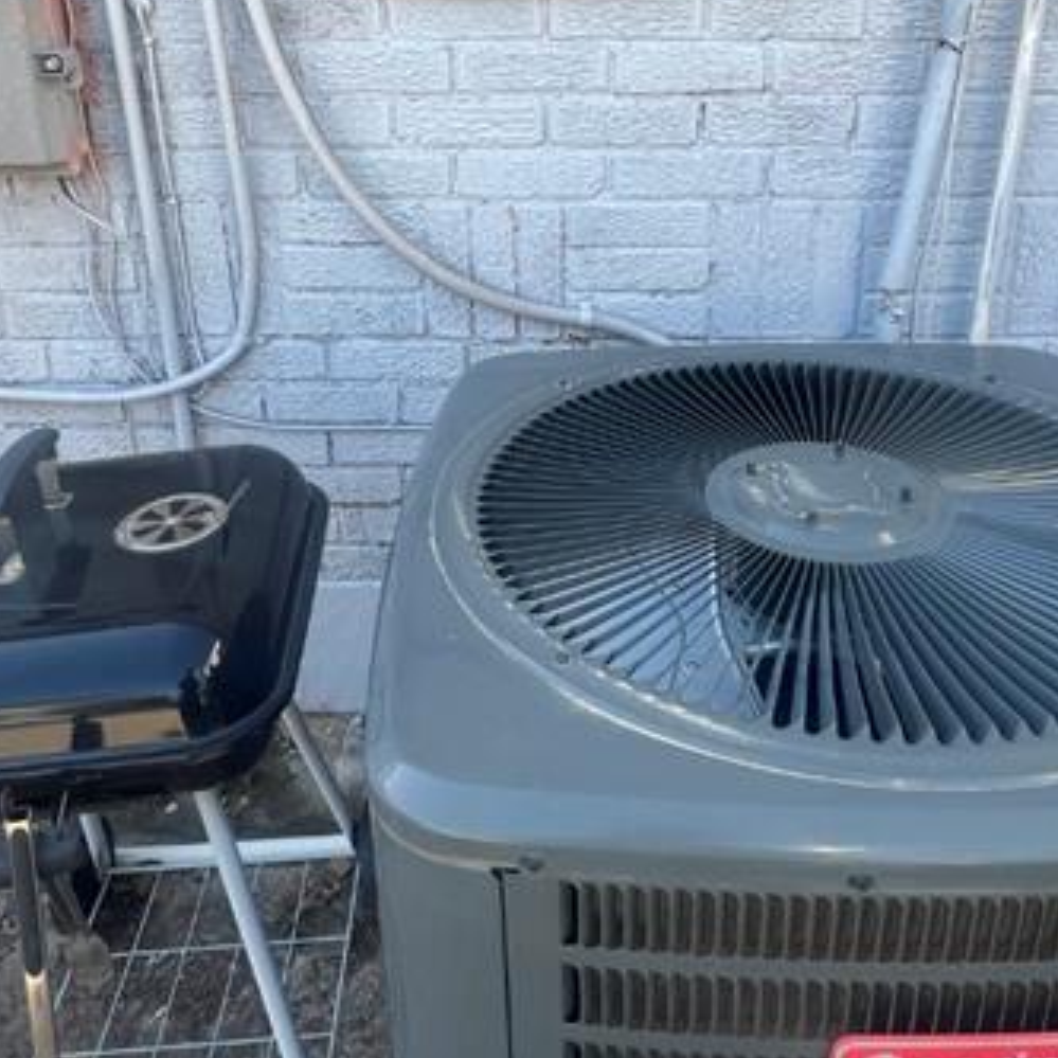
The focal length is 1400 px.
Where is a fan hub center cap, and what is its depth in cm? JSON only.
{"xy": [827, 500], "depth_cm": 96.5}
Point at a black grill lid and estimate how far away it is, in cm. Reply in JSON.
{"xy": [55, 640], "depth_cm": 100.8}
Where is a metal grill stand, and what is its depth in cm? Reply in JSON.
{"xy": [185, 1011], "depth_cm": 146.0}
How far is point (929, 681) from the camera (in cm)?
84.1
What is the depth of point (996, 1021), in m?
0.798
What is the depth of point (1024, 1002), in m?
0.794
